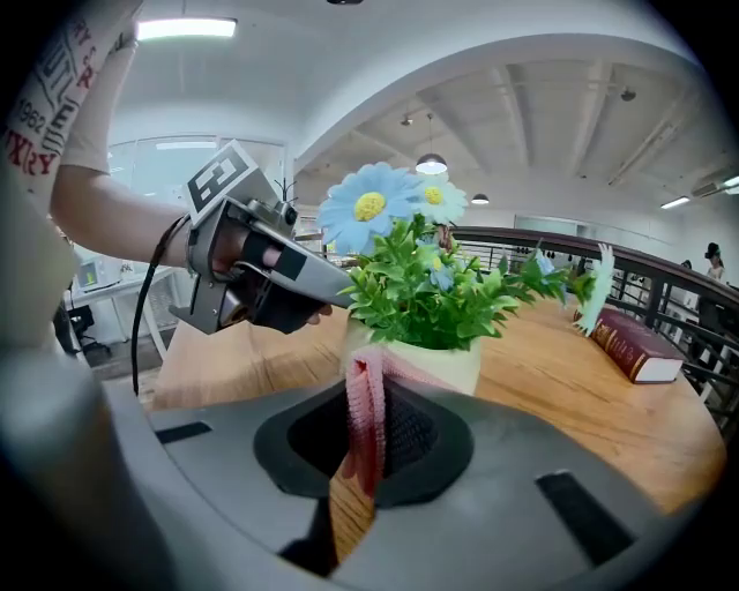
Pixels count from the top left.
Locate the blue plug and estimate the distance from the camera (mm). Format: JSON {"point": null, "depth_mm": null}
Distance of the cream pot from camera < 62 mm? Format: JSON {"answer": false}
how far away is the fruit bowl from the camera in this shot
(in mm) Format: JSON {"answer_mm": null}
